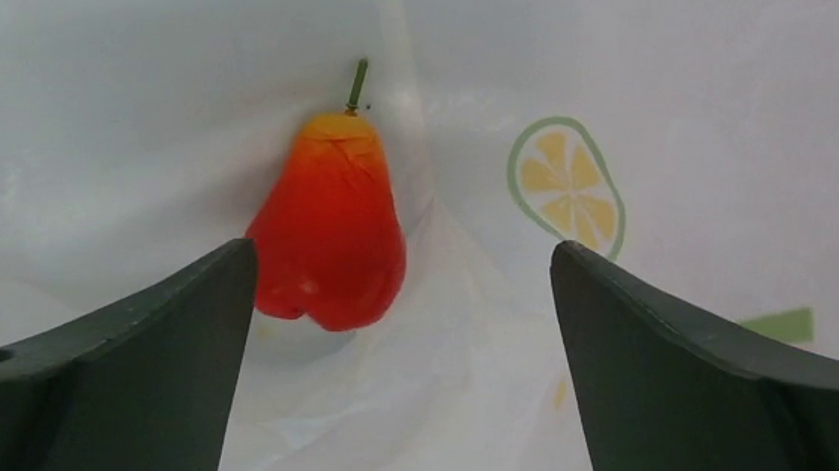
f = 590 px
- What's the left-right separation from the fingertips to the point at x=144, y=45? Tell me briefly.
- That's 3.3 inches left.
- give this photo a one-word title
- fruit
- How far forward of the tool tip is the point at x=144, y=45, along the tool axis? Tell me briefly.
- 3.0 inches in the pointing direction.
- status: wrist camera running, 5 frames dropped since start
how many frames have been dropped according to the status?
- 5 frames
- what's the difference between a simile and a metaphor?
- a simile compares things using words like 'like' or 'as', while a metaphor says one thing is another.
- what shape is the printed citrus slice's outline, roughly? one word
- oval
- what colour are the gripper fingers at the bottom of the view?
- dark grey or black
